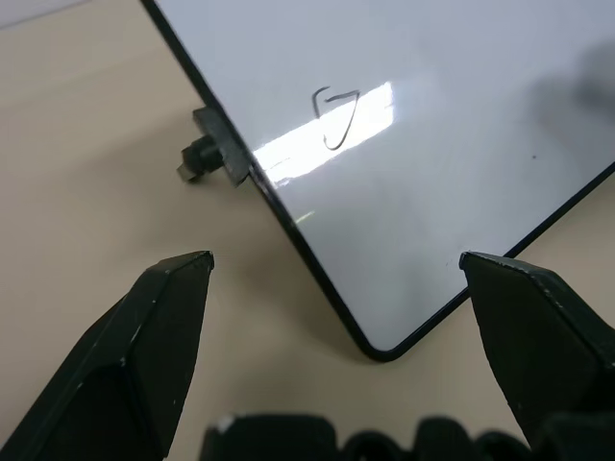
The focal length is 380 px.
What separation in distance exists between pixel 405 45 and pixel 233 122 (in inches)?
3.29

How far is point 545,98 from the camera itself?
0.184 m

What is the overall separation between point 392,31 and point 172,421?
6.36 inches

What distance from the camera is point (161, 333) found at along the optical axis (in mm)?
69

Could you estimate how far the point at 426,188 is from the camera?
0.522 feet

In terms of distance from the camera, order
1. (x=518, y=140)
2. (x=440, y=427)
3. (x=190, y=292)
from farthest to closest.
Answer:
(x=518, y=140)
(x=190, y=292)
(x=440, y=427)

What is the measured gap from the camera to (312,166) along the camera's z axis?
145 mm

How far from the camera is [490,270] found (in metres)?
0.092

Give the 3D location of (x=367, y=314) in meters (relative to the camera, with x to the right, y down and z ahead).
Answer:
(0.023, 0.032, 0.146)

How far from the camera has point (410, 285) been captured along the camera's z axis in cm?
15.4

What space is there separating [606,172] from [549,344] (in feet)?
0.605

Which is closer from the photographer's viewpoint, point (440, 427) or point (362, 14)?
point (440, 427)

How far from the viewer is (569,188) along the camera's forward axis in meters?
0.191

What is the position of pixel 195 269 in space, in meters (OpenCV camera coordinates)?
(-0.027, 0.009, 0.091)

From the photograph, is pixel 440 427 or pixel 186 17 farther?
pixel 186 17

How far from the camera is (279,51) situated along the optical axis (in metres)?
0.142

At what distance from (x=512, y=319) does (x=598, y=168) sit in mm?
170

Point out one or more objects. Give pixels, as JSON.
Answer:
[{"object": "black side knob", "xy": [197, 158]}]
